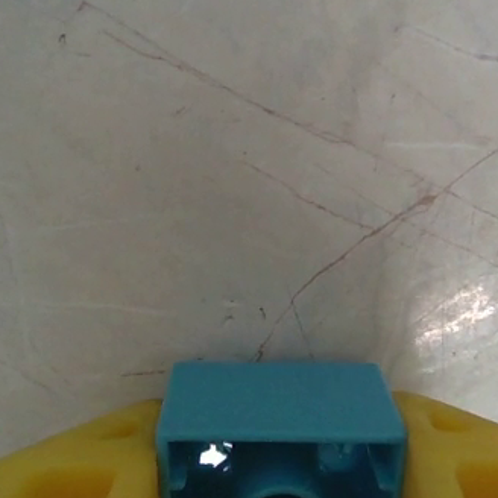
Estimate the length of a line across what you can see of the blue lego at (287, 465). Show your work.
Real span ≈ 2.9 cm
Endpoints: (160, 465), (403, 465)
Apparent span = 403 − 160 = 243 px
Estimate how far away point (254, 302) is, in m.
0.094
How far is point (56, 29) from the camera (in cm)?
8.2
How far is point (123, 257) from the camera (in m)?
0.090
